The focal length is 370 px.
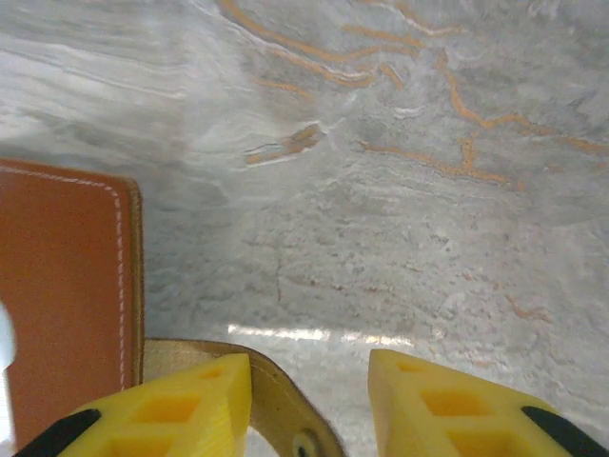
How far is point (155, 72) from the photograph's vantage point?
10.8cm

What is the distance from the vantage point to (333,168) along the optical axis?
10.9 cm

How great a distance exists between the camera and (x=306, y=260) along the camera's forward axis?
11.6 cm

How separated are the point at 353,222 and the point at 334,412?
2.61 inches

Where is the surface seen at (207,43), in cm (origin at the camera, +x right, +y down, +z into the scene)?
(-2.8, -5.3, 10.5)

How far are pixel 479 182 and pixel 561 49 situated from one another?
0.131 ft

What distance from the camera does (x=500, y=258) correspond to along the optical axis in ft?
0.36

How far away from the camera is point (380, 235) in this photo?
4.43 inches

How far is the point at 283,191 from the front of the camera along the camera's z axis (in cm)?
11.2

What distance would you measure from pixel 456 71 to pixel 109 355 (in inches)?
5.10

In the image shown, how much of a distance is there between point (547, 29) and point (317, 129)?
66 mm

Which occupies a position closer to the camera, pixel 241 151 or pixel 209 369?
pixel 209 369

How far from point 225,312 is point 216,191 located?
0.04 meters

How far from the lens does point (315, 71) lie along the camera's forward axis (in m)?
0.10

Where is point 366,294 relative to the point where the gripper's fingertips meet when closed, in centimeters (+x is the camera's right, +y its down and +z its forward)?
(1.8, -1.5, 2.3)

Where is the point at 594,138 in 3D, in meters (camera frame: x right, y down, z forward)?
(0.080, -0.025, 0.102)

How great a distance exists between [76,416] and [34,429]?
3.34 inches

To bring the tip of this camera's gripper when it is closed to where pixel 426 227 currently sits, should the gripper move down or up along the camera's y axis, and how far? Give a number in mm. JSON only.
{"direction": "up", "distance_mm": 36}

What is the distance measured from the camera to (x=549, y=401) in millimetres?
119

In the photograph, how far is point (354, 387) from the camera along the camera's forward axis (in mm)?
123

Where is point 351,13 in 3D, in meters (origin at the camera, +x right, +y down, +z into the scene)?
(0.012, -0.059, 0.100)

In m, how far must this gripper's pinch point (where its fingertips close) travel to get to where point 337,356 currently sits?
0.03

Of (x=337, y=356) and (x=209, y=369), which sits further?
(x=337, y=356)

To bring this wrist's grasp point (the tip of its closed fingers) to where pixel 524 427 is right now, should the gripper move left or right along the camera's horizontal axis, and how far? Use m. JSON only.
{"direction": "right", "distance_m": 0.033}

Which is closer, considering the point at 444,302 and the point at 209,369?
the point at 209,369
